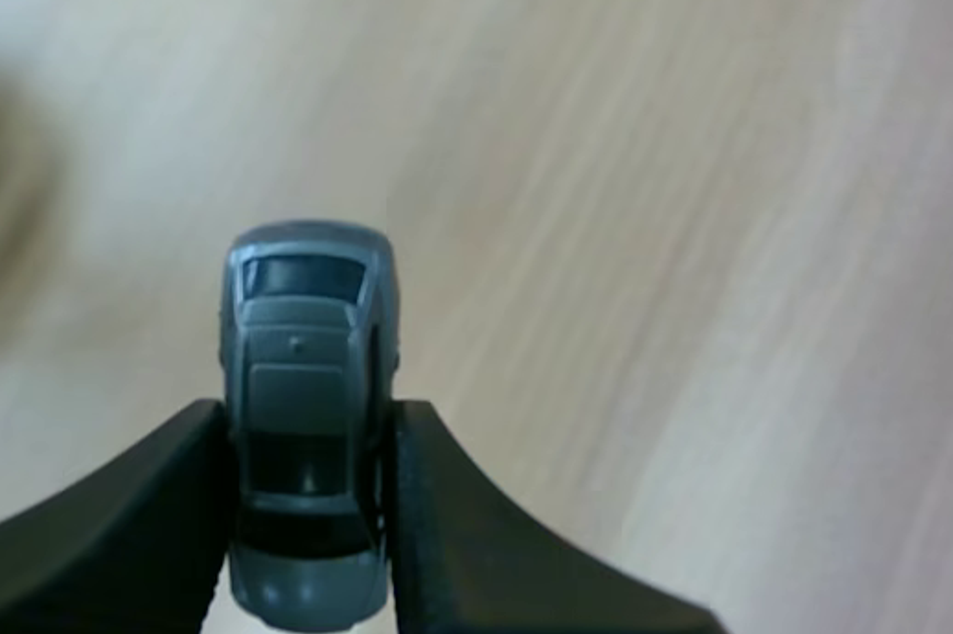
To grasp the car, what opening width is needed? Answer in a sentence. The car measures 0.9 in across.
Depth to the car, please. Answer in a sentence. From where the picture was taken, the car is about 4.1 in away.
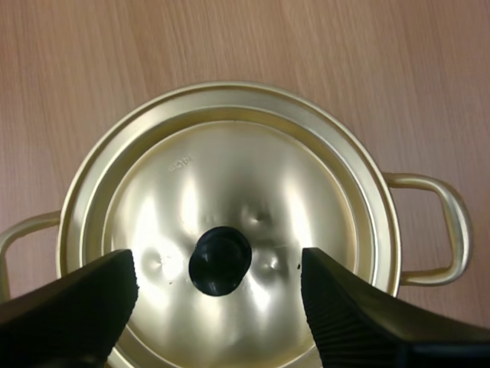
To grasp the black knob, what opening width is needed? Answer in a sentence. The black knob measures 1.0 in across.
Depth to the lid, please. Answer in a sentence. From where the picture was taken, the lid is about 6.2 in away.
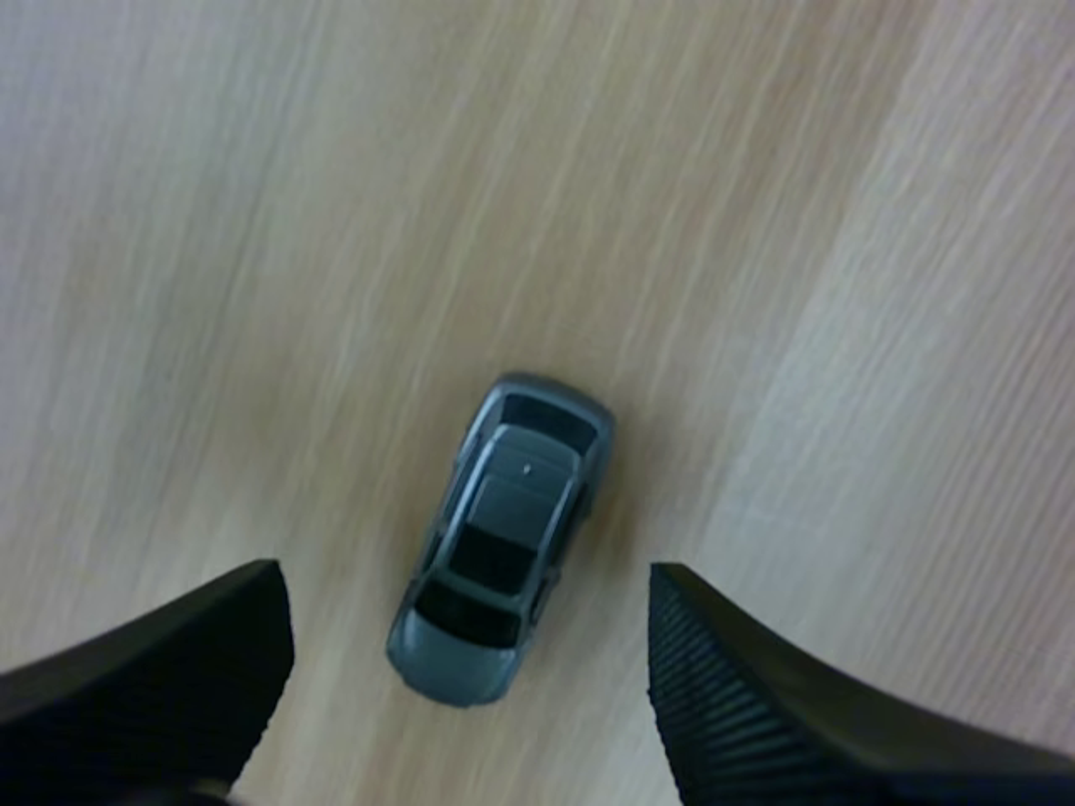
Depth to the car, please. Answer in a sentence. From where the picture was taken, the car is about 4.7 in away.
